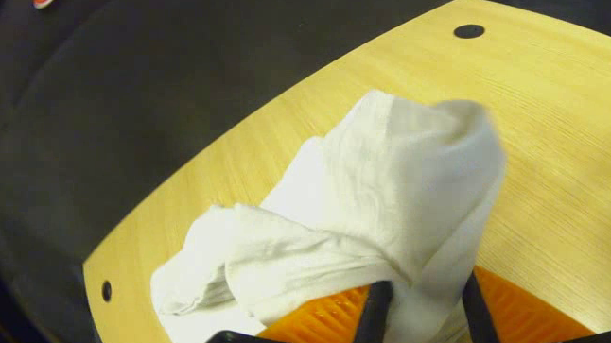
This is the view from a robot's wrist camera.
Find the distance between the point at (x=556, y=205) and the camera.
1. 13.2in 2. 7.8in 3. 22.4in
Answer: 2. 7.8in
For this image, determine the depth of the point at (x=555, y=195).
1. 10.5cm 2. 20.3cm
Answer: 2. 20.3cm
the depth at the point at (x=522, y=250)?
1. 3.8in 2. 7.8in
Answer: 2. 7.8in
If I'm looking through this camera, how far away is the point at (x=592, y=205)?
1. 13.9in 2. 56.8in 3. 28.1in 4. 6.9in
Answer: 4. 6.9in
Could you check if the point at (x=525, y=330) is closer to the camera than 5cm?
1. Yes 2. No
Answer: 2. No
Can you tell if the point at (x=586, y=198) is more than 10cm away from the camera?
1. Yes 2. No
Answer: 1. Yes
